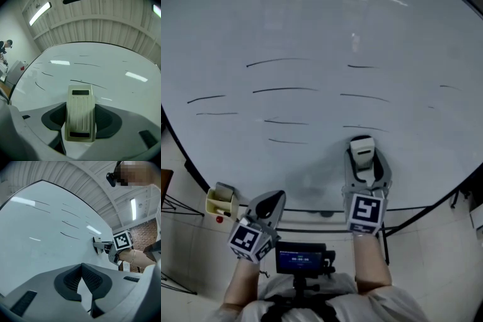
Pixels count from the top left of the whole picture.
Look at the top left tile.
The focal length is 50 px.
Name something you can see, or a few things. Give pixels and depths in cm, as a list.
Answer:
- eraser (79, 111): 8.7 cm

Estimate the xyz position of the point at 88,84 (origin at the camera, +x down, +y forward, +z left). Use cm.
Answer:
(1.0, 13.1, -2.1)

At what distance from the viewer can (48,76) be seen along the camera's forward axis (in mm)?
172

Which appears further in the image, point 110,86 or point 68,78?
point 68,78

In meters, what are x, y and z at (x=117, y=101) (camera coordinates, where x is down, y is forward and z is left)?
(0.054, 0.093, -0.092)

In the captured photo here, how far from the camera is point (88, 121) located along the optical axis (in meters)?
0.077

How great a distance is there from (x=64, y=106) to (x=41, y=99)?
9.7 cm

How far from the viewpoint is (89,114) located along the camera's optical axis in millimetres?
84

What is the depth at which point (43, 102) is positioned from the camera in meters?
0.118

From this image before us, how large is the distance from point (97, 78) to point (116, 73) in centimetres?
7.4

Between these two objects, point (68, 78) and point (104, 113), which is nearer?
point (104, 113)

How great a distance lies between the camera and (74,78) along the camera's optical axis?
14.8cm

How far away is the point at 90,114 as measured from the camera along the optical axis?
8.3 cm

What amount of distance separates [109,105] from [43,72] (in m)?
0.286

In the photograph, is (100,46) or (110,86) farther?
(100,46)

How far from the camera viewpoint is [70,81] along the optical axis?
0.143 metres

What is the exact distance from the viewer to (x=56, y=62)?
0.698 ft

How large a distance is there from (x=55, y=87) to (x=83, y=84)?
0.295 ft
